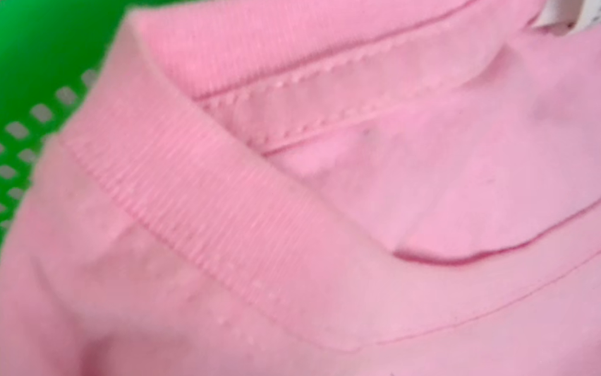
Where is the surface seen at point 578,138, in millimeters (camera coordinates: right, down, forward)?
(61, -11, 128)

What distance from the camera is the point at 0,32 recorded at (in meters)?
0.09

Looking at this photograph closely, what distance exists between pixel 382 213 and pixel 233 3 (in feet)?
0.16

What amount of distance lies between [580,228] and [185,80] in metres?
0.11

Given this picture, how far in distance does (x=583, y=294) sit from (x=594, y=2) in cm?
6.9

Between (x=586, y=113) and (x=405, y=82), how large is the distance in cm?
5.4

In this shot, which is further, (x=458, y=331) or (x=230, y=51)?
(x=458, y=331)

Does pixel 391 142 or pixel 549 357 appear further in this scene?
pixel 549 357

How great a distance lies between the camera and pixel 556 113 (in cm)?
12.2

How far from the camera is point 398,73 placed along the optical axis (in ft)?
0.31

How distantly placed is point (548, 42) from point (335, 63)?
5.2 cm

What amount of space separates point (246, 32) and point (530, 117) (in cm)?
6.8

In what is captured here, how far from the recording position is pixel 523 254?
0.13 metres

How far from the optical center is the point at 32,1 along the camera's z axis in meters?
0.09

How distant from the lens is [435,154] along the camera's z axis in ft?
0.35

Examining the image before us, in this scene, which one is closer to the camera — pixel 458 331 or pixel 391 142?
pixel 391 142

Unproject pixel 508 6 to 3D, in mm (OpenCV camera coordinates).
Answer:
(39, -33, 106)

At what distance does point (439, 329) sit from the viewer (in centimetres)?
12.7

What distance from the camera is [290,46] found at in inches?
3.41

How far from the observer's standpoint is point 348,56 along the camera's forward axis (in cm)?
9.1

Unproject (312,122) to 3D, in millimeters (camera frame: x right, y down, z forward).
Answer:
(1, -11, 89)
